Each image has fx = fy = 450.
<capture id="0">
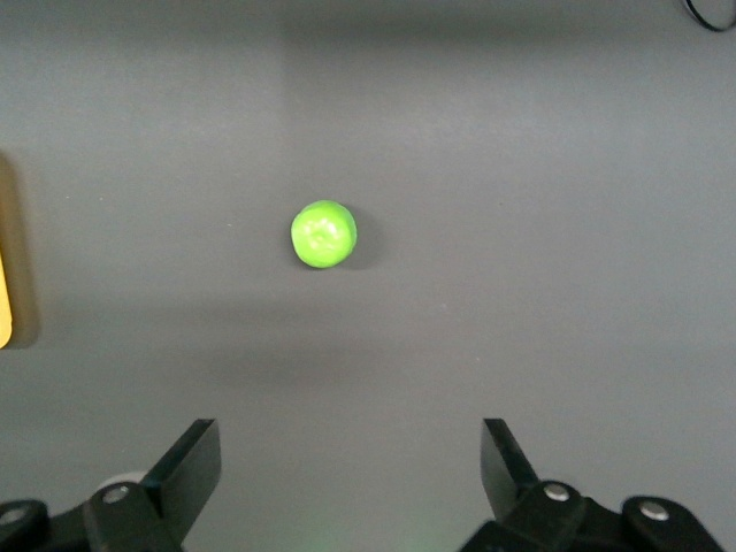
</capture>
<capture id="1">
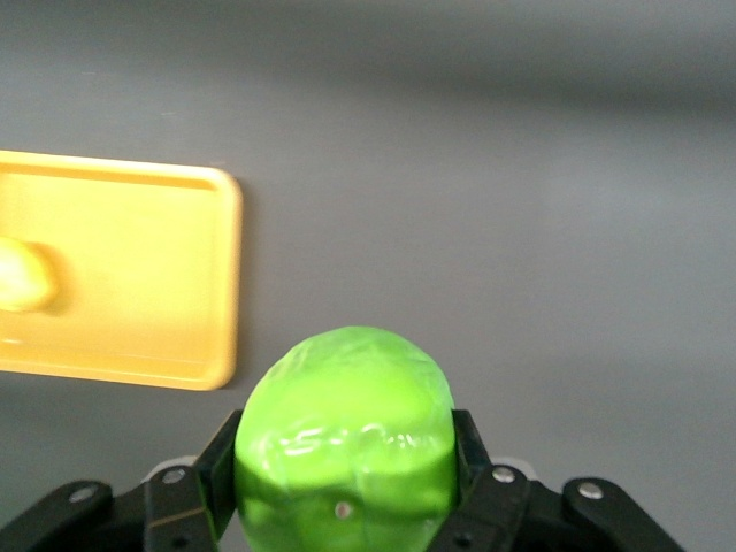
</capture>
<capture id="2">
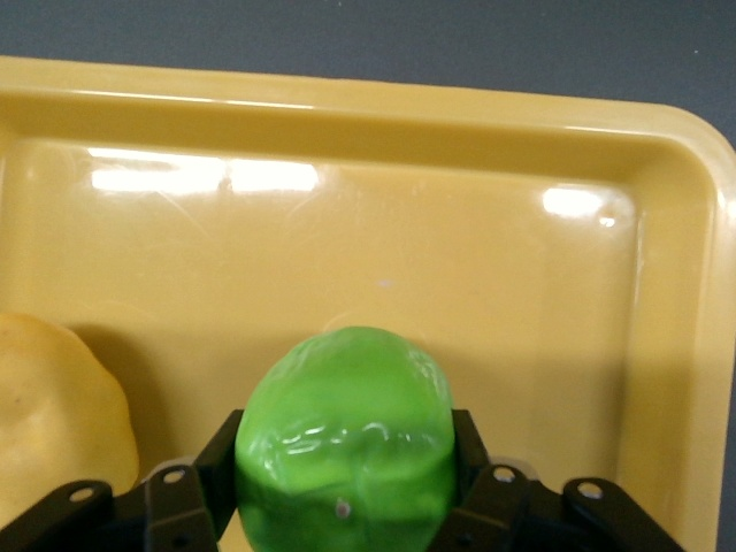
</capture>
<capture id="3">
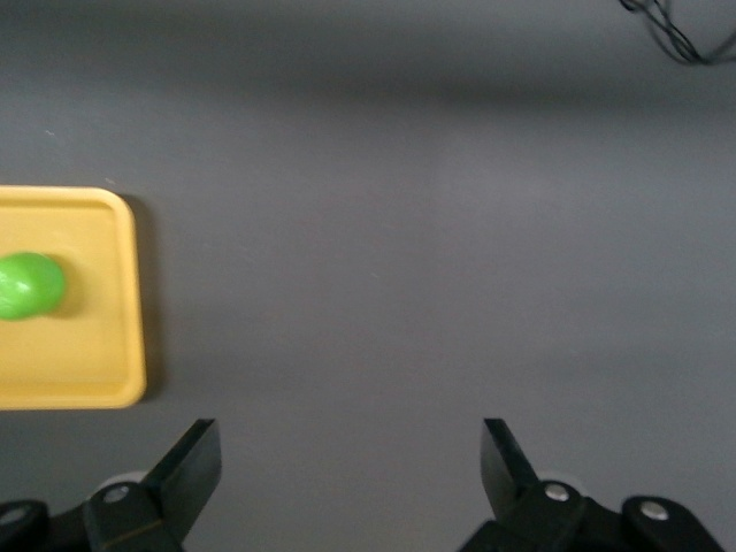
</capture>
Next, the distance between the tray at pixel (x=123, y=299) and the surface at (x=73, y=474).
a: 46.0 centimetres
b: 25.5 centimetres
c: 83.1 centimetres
b
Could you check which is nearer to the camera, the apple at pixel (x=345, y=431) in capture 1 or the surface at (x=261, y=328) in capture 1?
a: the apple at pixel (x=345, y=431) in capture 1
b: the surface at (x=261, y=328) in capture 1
a
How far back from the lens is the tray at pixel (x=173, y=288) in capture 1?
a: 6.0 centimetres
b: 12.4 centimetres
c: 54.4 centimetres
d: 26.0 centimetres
c
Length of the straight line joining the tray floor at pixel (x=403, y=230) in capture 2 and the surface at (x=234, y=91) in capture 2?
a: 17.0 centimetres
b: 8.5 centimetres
b
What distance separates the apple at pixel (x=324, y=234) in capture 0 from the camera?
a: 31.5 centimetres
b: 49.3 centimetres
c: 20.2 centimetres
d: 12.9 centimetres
b
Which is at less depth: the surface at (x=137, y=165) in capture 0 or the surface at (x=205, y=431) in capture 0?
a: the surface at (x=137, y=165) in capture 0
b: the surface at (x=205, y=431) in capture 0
b
